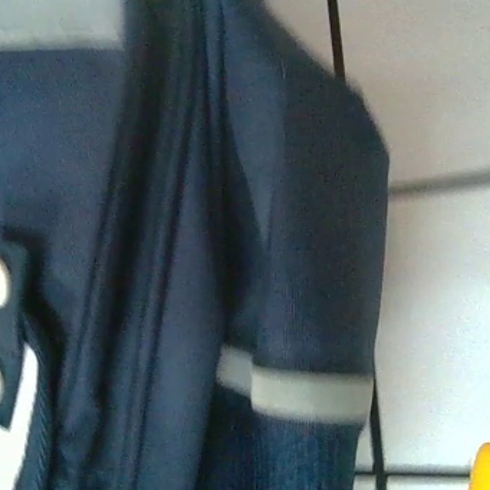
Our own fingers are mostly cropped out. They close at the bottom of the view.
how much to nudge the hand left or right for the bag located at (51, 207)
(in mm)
40 millimetres left, roughly.
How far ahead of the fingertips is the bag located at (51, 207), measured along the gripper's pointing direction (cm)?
Estimated 9.5 centimetres.
